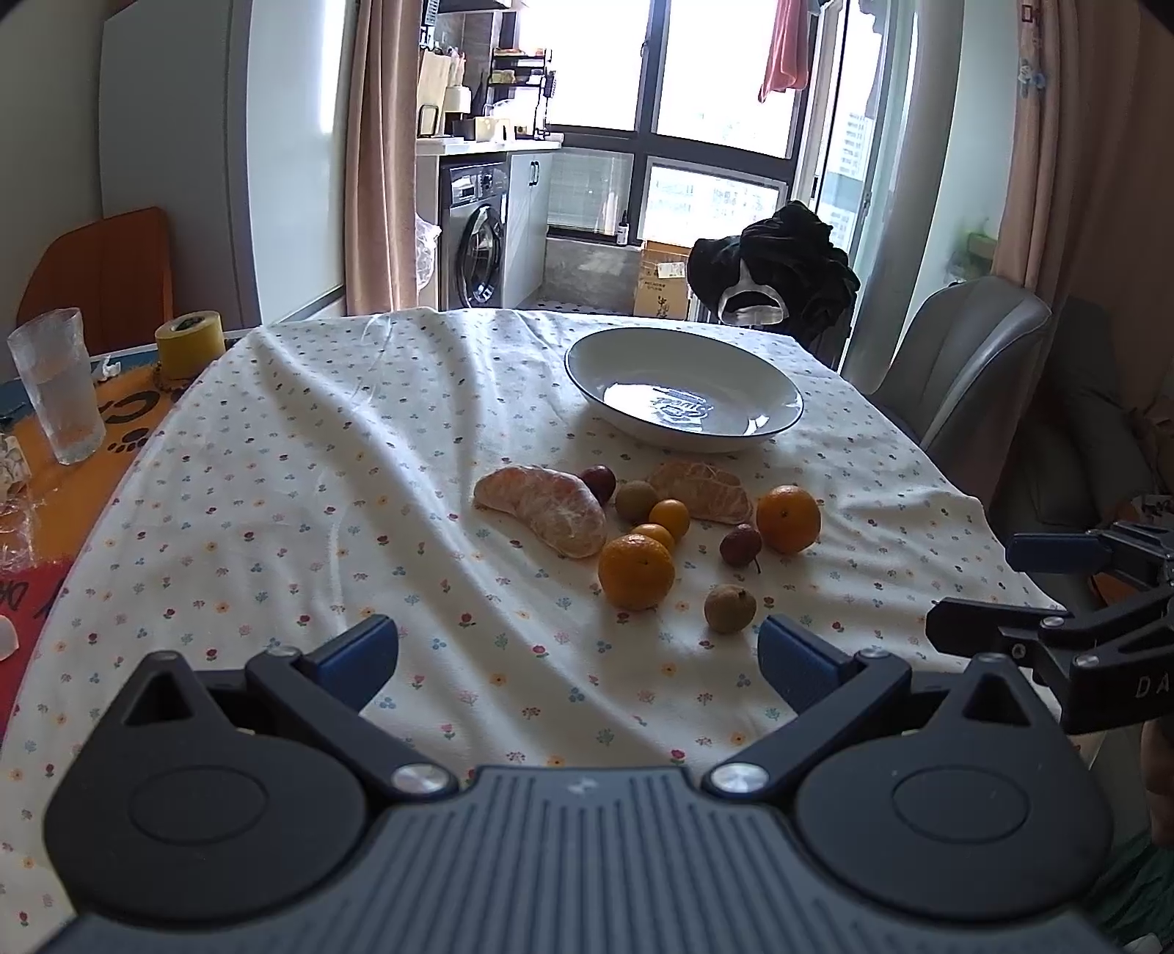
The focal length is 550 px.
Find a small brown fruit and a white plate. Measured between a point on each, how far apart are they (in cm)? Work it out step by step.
Small brown fruit: pixel (743, 541), depth ≈ 31.8 cm
White plate: pixel (674, 389), depth ≈ 50.2 cm
Offset across the image ≈ 12.6 cm
Depth offset = 50.2 - 31.8 = 18.4 cm
Distance = √(offset across the image² + depth offset²) = √(12.6² + 18.4²) = 22.3 cm
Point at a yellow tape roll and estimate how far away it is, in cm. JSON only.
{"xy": [189, 343], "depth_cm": 45.0}
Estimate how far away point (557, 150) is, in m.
2.541
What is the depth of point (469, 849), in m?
0.047
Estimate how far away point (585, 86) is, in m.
2.348
